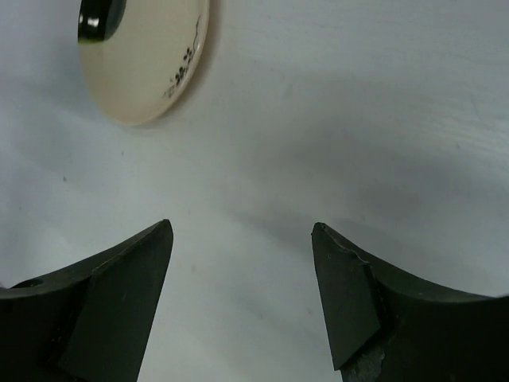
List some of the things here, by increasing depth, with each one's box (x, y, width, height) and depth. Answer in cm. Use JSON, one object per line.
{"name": "beige plate", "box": [79, 0, 130, 125], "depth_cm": 26.6}
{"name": "dark green object", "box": [78, 0, 48, 43], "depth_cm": 28.1}

